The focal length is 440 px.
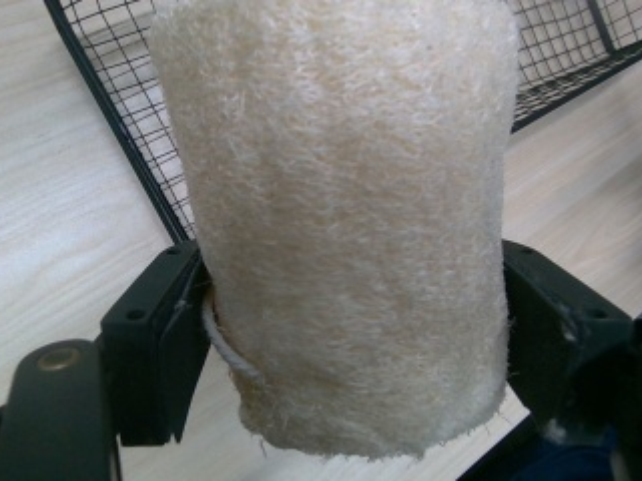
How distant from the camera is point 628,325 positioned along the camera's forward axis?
0.07 meters

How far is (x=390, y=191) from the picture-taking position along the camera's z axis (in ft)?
0.20

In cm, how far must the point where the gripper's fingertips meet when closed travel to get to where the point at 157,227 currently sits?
14.7

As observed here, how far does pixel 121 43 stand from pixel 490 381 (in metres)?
0.24

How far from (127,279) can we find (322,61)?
0.20 meters

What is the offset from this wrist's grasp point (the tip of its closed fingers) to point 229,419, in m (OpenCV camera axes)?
(-0.056, 0.092, 0.126)

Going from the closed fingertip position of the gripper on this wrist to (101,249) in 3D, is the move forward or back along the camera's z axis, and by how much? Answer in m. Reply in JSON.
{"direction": "forward", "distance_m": 0.105}

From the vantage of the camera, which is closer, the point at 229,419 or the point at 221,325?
the point at 221,325

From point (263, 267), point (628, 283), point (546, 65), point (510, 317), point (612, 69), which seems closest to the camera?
point (263, 267)

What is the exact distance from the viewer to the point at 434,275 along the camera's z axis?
0.07 meters

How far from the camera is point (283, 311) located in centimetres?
6.8

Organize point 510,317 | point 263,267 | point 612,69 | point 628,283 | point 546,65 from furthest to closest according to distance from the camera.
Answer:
point 628,283 > point 546,65 > point 612,69 > point 510,317 > point 263,267

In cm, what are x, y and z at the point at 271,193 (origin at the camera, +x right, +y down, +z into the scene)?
(-0.7, -0.7, 6.1)

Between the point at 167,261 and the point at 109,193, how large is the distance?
15.8cm

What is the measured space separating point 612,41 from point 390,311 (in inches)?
15.67

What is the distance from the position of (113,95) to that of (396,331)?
0.21 metres

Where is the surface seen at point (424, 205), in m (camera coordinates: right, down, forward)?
(0.014, -0.005, 0.062)

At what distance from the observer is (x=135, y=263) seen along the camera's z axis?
0.734 feet

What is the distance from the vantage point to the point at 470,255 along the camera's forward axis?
0.07 metres

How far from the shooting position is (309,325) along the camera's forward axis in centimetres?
6.7

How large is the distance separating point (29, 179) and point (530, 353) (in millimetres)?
228

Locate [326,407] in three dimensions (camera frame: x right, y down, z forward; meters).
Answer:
(0.001, 0.027, 0.071)

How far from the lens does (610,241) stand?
34.8 cm

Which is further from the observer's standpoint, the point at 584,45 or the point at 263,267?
the point at 584,45

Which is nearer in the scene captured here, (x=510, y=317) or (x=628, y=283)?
(x=510, y=317)

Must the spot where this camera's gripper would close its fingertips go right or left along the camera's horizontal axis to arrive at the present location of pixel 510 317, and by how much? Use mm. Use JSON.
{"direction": "right", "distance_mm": 32}

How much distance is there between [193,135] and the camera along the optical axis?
0.06 metres
